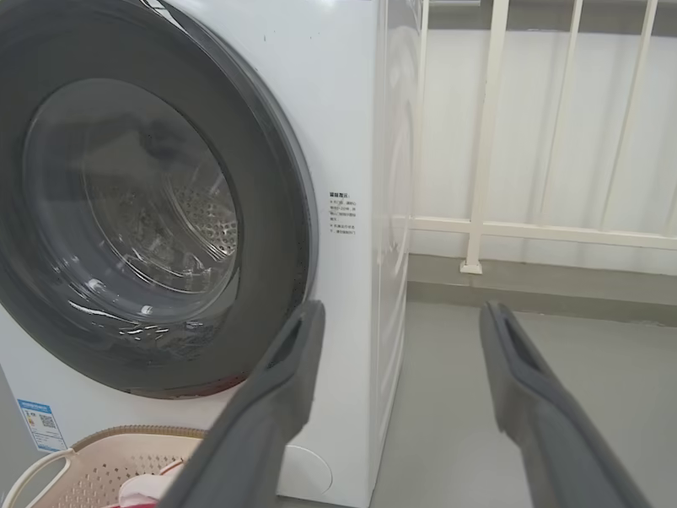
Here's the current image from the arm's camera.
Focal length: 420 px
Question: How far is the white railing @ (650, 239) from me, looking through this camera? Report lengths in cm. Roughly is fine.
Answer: 119

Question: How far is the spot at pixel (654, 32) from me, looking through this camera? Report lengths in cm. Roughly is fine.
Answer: 109

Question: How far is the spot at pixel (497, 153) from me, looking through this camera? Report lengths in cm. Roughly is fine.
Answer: 132

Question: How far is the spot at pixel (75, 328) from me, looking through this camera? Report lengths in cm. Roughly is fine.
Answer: 58

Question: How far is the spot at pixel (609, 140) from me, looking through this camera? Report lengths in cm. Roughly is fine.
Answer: 121

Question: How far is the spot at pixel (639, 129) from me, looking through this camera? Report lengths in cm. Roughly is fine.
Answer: 117

